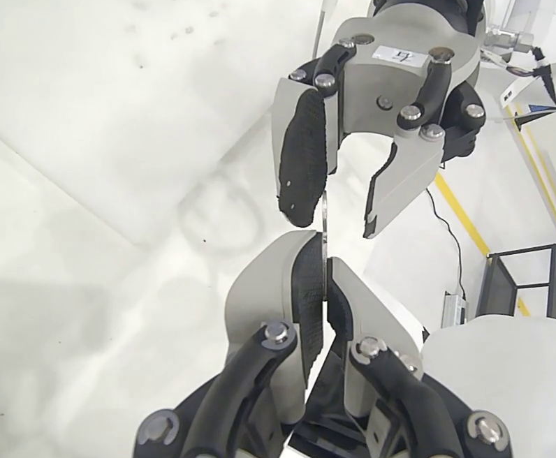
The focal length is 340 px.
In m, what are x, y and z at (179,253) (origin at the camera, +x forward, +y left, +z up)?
(0.233, 0.065, -0.017)

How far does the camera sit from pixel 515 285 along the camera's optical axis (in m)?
2.138

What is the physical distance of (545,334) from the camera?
0.329 meters

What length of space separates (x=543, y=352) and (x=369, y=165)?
0.937ft

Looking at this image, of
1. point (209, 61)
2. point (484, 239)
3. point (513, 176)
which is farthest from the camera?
point (513, 176)

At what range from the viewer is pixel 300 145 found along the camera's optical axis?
5.47 inches

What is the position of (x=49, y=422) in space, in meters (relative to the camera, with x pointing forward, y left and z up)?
(0.175, 0.119, -0.100)

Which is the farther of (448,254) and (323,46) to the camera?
(448,254)

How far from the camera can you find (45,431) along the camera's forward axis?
173 mm

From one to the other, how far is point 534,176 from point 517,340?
3777 millimetres

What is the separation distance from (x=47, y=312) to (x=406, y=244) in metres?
1.602

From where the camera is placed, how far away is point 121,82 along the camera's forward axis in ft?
0.756

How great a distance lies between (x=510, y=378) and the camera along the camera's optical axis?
0.315m

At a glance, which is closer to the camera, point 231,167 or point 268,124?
point 231,167

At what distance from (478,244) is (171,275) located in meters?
2.283

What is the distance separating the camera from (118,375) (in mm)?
198

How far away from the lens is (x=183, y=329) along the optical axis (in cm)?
22.5

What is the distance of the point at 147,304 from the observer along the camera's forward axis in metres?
0.215

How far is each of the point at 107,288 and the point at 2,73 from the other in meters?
0.125

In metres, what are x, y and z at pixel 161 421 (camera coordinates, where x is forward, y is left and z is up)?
(0.072, 0.026, -0.042)

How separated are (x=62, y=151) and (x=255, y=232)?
0.131 metres

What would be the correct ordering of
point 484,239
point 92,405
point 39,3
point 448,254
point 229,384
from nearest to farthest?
point 229,384 < point 92,405 < point 39,3 < point 448,254 < point 484,239

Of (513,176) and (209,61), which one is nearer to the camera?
(209,61)
